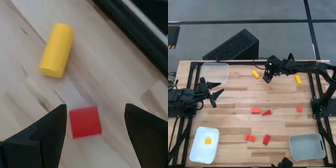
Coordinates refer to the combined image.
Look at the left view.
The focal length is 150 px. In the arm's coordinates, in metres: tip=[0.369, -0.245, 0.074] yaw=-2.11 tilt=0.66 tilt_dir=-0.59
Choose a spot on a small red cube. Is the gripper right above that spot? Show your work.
Small red cube: at (85, 122)
Going straight down, the gripper lands at: (91, 116)
Offset right in the image ≈ -0.006 m
Offset up in the image ≈ -0.006 m
Image right, in the arm's axes = (cos(yaw), sin(yaw)) = (cos(-2.11), sin(-2.11)) = (-0.513, -0.858)
Image up, in the arm's axes = (-sin(yaw), cos(yaw)) = (0.858, -0.513)
Move = offset right × image right + offset up × image up = -0.006 × (-0.513, -0.858) + (-0.006) × (0.858, -0.513) = (-0.002, 0.008) m
Target = tip + move = (0.369, -0.245) + (-0.002, 0.008) = (0.367, -0.237) m
Length of the move = √((-0.002)² + 0.008²) = 0.008 m
Lined up (within 0.02 m)? 0.008 < 0.02, so yes
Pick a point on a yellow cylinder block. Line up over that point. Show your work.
Yellow cylinder block: at (57, 49)
Going straight down, the gripper lands at: (91, 116)
Offset right in the image ≈ -0.038 m
Offset up in the image ≈ 0.071 m
Image right, in the arm's axes = (cos(yaw), sin(yaw)) = (cos(-2.11), sin(-2.11)) = (-0.513, -0.858)
Image up, in the arm's axes = (-sin(yaw), cos(yaw)) = (0.858, -0.513)
Move = offset right × image right + offset up × image up = -0.038 × (-0.513, -0.858) + 0.071 × (0.858, -0.513) = (0.080, -0.004) m
Target = tip + move = (0.369, -0.245) + (0.080, -0.004) = (0.449, -0.249) m
Length of the move = √(0.080² + (-0.004)²) = 0.080 m
Lined up already (within 0.02 m)? 0.080 ≥ 0.02, so no
